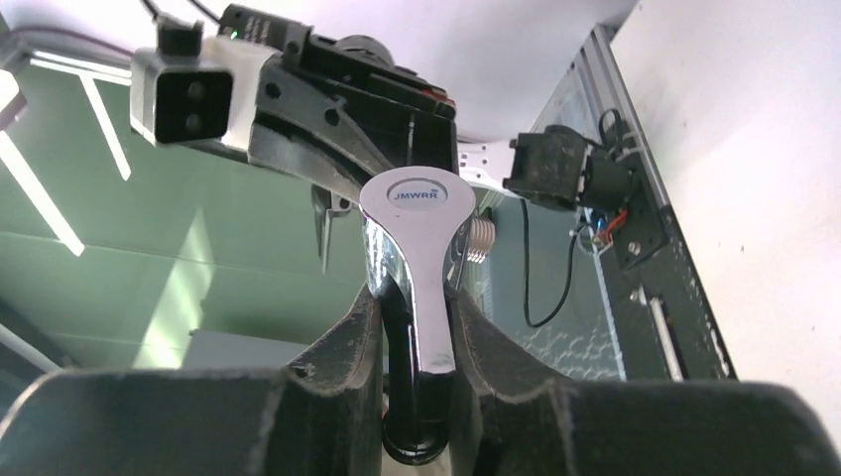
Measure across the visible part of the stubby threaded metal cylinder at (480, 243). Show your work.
Physical span ~ 10.4 cm
Endpoints: (477, 262), (485, 218)
Span in the image = sqrt((485 - 477)**2 + (262 - 218)**2) = 45 px
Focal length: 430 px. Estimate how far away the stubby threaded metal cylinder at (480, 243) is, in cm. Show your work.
Depth = focal length * physical span / span in the image = 430 * 10.4 / 45 = 99.4 cm
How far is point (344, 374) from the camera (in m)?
0.07
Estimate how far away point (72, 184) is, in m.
1.38
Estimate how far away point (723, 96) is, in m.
0.41
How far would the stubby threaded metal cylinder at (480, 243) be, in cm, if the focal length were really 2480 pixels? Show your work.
Depth = focal length * physical span / span in the image = 2480 * 10.4 / 45 = 573.2 cm
